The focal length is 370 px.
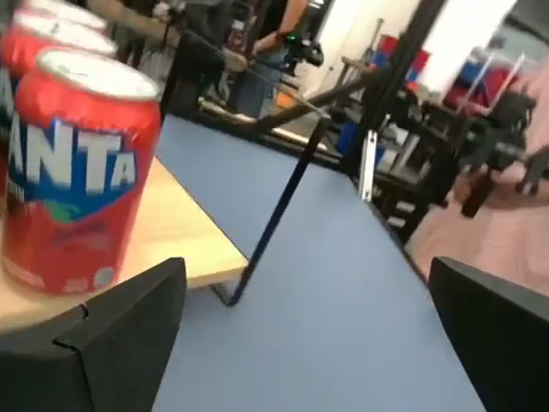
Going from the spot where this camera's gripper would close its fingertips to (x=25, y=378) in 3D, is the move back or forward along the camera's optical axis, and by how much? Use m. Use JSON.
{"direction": "back", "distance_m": 0.062}

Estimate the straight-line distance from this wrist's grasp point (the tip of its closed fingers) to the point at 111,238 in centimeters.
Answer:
14.0

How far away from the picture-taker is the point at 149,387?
0.274ft

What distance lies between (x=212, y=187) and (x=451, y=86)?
16.540ft

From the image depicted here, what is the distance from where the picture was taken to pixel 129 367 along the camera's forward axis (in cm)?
7.4

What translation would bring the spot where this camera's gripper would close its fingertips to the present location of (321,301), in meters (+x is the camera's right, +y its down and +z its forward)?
(0.037, 0.075, 0.258)

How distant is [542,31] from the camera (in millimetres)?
4479

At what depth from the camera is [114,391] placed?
0.228 ft

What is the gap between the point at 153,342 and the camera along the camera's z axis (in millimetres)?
85

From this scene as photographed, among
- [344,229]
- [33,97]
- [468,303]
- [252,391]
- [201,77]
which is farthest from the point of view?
[201,77]

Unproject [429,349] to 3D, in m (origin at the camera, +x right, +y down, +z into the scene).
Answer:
(0.158, 0.146, 0.373)

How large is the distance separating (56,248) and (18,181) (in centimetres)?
3.9

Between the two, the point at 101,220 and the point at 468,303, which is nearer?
the point at 468,303

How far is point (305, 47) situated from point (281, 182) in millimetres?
1725

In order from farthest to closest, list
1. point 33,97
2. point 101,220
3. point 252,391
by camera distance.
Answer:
point 252,391
point 101,220
point 33,97

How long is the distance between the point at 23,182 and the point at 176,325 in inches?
5.12

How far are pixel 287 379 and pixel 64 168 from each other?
0.20 m

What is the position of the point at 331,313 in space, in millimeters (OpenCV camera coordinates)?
(55, 104, 358)

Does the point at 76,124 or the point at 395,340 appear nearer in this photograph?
the point at 76,124

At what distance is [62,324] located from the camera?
6.6 cm

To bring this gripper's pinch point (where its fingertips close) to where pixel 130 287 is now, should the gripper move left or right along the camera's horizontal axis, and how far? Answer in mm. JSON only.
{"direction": "left", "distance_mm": 42}

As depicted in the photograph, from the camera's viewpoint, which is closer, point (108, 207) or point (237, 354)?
point (108, 207)

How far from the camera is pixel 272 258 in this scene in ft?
1.31

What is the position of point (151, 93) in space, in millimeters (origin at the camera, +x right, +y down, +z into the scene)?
(-61, -56, 184)

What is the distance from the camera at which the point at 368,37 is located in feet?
14.91

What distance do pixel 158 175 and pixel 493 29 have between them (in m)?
5.33

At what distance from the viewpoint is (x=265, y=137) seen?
0.80m
